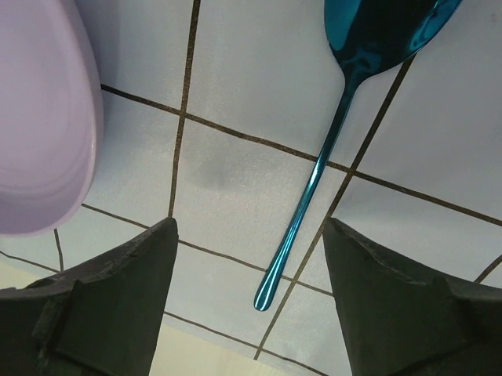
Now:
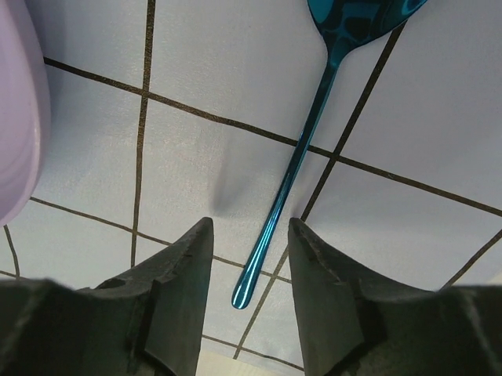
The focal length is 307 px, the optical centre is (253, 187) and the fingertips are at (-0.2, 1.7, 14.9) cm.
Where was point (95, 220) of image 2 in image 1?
[132, 224]
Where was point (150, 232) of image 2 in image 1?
[182, 236]
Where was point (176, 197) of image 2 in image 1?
[206, 205]
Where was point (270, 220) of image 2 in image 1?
[291, 228]
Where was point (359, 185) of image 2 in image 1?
[374, 197]
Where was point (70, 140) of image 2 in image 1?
[116, 153]
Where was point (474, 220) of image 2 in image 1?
[485, 233]
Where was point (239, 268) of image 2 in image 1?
[262, 272]
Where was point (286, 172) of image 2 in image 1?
[307, 185]
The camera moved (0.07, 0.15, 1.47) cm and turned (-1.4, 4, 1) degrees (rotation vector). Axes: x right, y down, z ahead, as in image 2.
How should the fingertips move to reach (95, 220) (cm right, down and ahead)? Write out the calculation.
Match in image 1: (132, 224)
Lens distortion: small
Corrected for the turn = (132, 224) rotated by (1.4, -4, -1) degrees = (108, 220)
Parallax in x = 108 - 95 = 13 px
Pixels from centre = 108 - 253 = -145 px
Depth = (focal length × move right - pixels from centre × move ahead) / parallax = (307 × 0.07 - (-145) × 1.47) / 13 = (21.49 - (-213.15)) / 13 = 234.64 / 13 = 18.0 cm
Right of the camera = (x - centre x) × depth / focal length = (95 - 253) × 18.0 / 307 = -9.3 cm
Down from the camera = (y - centre y) × depth / focal length = (220 - 187) × 18.0 / 307 = 1.9 cm
Offset = (right, down, depth) - fingertips = (-9.3, 1.9, 18.0) - (-0.2, 1.7, 14.9) = (-9.1, 0.2, 3.1) cm
Would closing now pinch that exact spot? no
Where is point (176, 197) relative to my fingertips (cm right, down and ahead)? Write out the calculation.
Match in image 1: (206, 205)
Lens distortion: small
Corrected for the turn = (206, 205) rotated by (1.4, -4, -1) degrees = (184, 199)
Parallax in x = 184 - 176 = 8 px, too small to triangulate
Depth ≈ 15.3 cm
Right of the camera = (x - centre x) × depth / focal length = (176 - 253) × 15.3 / 307 = -3.8 cm
Down from the camera = (y - centre y) × depth / focal length = (197 - 187) × 15.3 / 307 = 0.5 cm
Offset = (right, down, depth) - fingertips = (-3.8, 0.5, 15.3) - (-0.2, 1.7, 14.9) = (-3.6, -1.2, 0.4) cm
Would closing now pinch that exact spot? maybe
